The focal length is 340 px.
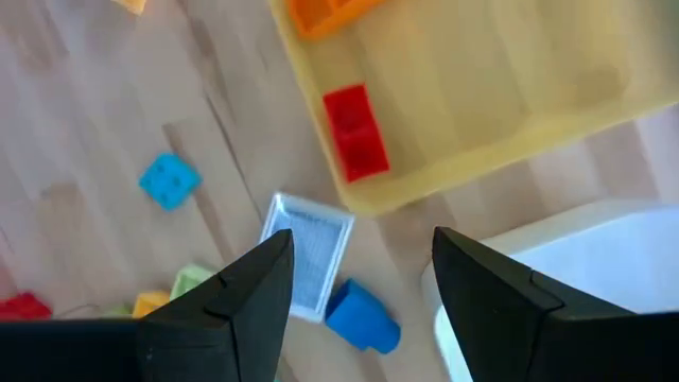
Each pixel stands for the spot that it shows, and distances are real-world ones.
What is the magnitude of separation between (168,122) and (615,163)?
363 mm

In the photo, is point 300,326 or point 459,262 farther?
point 300,326

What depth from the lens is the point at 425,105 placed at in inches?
10.77

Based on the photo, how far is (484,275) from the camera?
76 mm

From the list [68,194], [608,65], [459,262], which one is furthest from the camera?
[68,194]

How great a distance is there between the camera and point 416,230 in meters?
0.284

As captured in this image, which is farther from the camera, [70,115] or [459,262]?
[70,115]

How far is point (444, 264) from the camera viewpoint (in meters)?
0.097

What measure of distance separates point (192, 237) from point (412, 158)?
0.193 metres

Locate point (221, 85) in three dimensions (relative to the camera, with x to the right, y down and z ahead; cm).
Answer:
(-9.4, -8.3, 27.7)

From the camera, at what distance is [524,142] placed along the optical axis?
10.71 inches

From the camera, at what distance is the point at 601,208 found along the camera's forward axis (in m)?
0.278

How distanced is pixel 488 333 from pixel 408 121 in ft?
0.717

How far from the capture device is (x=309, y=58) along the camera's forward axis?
27.3 centimetres

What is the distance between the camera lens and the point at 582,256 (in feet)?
0.909

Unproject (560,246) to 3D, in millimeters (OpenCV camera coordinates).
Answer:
(180, 47, 278)
